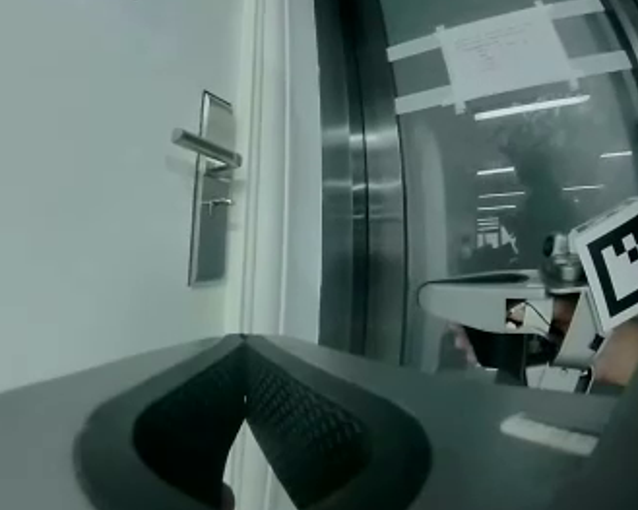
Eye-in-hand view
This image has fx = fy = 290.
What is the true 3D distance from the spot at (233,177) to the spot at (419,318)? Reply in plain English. Around 604 millimetres, point to point.
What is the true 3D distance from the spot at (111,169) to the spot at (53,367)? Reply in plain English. Around 260 millimetres, point to point.
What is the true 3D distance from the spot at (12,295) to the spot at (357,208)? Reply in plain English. Around 755 millimetres, point to point.
